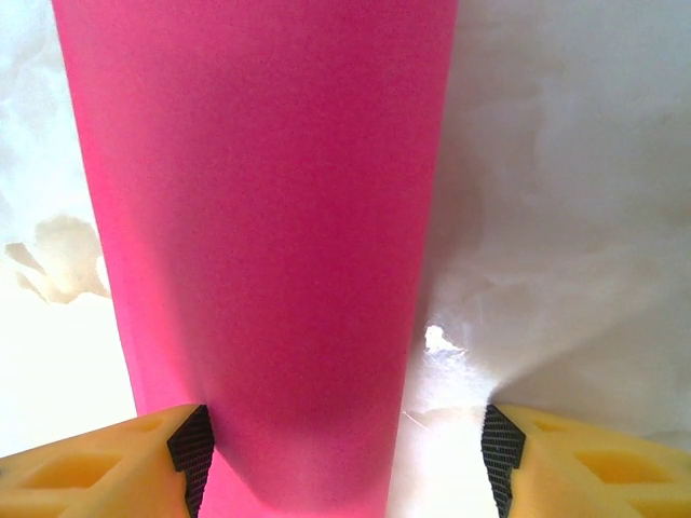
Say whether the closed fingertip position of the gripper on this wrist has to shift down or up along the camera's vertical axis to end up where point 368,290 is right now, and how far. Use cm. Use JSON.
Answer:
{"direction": "up", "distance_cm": 3.0}

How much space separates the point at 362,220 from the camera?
3.20 inches

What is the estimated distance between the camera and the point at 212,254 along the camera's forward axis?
92 millimetres

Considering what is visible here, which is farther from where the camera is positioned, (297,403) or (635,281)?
(297,403)

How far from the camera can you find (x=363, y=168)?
7.8 cm

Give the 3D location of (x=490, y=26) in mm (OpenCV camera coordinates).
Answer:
(22, -37, 65)

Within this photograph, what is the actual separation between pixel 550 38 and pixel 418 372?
68 millimetres

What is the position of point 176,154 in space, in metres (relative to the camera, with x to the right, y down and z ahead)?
(-0.035, -0.022, 0.087)

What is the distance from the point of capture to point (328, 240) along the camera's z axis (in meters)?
0.08

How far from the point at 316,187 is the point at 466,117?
0.03 meters

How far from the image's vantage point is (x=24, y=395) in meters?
0.16

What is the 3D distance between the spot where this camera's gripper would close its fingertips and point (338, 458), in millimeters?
15

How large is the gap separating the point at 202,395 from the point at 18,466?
4.3cm

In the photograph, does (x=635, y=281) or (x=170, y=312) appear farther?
(x=170, y=312)

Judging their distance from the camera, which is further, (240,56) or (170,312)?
(170,312)

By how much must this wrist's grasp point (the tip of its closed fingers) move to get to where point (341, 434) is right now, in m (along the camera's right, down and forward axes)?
(-0.002, 0.005, 0.007)

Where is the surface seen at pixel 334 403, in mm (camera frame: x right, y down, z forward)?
(-3, 32, 97)

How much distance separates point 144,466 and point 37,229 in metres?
0.09

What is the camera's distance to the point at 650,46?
0.196 feet

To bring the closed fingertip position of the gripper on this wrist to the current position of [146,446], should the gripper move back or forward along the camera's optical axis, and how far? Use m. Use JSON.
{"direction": "back", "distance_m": 0.023}

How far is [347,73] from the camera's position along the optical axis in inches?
2.83

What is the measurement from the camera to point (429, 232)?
0.08 meters

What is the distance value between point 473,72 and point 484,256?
0.105ft

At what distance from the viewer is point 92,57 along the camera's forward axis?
8.7 centimetres

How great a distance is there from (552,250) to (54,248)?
0.13 meters
